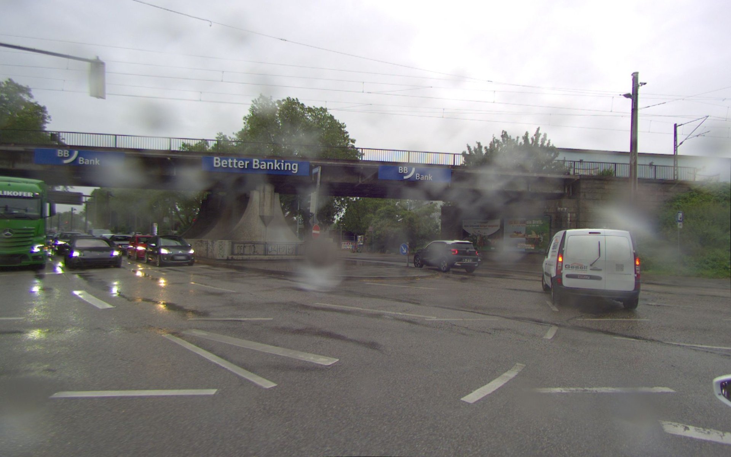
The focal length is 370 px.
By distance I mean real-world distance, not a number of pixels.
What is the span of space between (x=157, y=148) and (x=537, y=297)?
2420cm

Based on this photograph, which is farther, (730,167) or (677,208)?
(730,167)

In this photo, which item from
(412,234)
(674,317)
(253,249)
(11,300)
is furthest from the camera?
(412,234)

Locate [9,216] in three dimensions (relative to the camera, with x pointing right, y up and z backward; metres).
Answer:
(-14.57, 0.59, -15.22)

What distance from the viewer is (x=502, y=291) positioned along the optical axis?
10.6 meters

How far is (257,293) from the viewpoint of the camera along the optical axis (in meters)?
9.89

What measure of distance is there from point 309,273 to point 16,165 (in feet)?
72.7

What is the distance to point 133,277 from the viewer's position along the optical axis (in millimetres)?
12639

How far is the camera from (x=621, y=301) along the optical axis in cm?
794

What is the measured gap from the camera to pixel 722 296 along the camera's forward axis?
1050cm

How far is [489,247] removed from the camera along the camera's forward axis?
31.2 meters

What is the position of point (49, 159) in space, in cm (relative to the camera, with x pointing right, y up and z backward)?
(-1911, 414, -2248)

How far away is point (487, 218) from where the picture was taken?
103 ft

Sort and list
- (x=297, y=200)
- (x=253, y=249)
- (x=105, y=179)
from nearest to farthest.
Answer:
(x=253, y=249), (x=105, y=179), (x=297, y=200)

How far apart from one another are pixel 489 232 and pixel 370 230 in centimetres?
1623

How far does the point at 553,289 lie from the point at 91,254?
18.5m

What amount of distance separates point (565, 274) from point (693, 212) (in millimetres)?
23118

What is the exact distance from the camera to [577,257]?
8.28m

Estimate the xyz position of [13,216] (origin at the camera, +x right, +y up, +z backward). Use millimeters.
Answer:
(-14449, 587, -15289)

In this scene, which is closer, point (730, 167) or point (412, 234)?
point (412, 234)

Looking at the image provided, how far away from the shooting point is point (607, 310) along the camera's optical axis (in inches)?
314

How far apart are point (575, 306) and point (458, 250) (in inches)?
402
